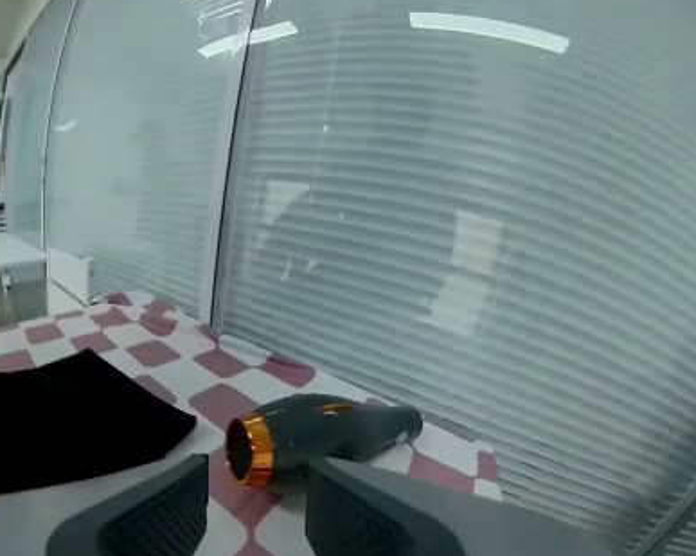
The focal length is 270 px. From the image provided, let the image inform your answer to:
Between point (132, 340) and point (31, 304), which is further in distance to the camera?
point (31, 304)

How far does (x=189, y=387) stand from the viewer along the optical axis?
0.295 m

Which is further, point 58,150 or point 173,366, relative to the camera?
point 58,150

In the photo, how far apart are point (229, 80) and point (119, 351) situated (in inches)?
20.48

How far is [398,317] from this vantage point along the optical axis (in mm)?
404

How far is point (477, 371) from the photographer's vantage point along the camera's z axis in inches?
14.77

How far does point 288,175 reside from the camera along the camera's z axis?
43.6 centimetres

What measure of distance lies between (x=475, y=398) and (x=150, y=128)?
0.833 meters

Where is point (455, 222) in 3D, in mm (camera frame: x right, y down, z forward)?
(143, -75, 373)

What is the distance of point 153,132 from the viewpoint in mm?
500

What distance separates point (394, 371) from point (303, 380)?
142mm

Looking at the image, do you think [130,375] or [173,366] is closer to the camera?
[130,375]

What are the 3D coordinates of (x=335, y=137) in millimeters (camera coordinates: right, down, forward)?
(-11, -213, 408)

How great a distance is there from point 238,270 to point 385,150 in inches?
12.42

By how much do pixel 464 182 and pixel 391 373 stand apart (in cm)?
28.5

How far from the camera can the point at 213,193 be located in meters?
0.457

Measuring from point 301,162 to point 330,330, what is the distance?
0.271 meters

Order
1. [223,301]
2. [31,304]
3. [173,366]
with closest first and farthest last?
[173,366], [223,301], [31,304]

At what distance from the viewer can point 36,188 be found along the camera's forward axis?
729 millimetres

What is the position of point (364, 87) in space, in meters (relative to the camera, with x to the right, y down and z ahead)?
(0.038, -0.283, 0.388)

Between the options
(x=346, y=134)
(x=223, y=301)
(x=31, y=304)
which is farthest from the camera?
(x=31, y=304)

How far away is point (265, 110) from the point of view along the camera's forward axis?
1.419 ft

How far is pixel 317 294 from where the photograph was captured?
0.439m
